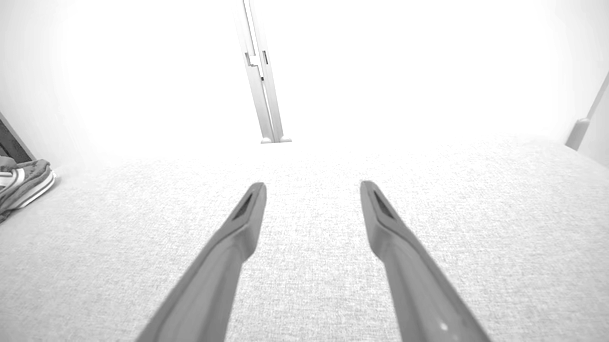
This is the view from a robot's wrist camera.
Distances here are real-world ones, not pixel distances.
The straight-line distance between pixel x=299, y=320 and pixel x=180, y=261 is 13.4 cm.
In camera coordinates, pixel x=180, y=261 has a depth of 23.1 cm.
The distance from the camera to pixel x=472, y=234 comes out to 22.3 cm.
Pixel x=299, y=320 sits 17.8 cm from the camera.
